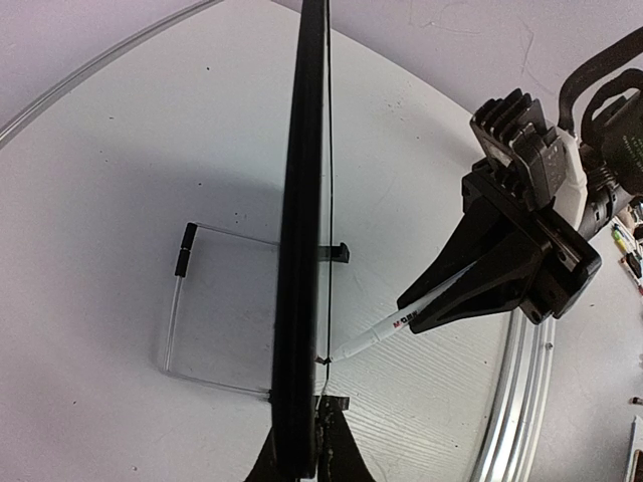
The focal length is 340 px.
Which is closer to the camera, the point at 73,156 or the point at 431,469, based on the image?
the point at 431,469

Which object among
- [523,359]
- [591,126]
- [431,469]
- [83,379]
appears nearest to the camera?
[591,126]

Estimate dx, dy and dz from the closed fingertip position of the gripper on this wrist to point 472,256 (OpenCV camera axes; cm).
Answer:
(9.0, -4.0, 8.6)

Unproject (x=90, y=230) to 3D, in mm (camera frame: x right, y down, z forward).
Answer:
(-233, -5, 307)

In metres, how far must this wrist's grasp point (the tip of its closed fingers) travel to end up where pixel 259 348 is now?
0.229

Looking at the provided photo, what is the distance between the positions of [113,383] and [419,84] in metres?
0.680

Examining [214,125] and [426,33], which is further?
[426,33]

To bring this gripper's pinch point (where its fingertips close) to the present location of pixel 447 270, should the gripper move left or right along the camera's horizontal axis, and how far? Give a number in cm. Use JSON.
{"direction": "right", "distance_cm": 7.5}

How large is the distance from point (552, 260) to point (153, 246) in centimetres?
33.8

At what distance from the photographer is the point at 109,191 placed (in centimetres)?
33.3

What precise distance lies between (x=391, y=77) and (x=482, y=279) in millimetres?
532

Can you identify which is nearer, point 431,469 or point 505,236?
point 505,236

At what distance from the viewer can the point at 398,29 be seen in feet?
1.910

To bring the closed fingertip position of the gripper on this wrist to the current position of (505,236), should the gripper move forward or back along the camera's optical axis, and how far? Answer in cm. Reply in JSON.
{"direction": "forward", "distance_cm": 8.3}

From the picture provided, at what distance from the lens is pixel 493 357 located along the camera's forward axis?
1.242 ft

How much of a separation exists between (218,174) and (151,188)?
0.263 ft

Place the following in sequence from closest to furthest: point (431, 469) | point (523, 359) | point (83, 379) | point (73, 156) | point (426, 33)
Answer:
point (83, 379) → point (431, 469) → point (73, 156) → point (523, 359) → point (426, 33)

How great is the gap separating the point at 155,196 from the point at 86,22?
1.087ft

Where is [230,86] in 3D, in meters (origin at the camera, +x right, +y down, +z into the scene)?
(-0.120, -0.215, 0.457)

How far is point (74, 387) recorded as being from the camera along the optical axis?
0.237 m

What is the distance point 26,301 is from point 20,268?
38mm

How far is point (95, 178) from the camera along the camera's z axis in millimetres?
334

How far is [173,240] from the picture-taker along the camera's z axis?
33.2 cm

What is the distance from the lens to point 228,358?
29.6 centimetres

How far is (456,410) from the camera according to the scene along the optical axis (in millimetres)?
333

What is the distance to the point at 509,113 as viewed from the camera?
0.353ft

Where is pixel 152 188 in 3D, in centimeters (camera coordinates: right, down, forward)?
(-17.9, -5.2, 35.0)
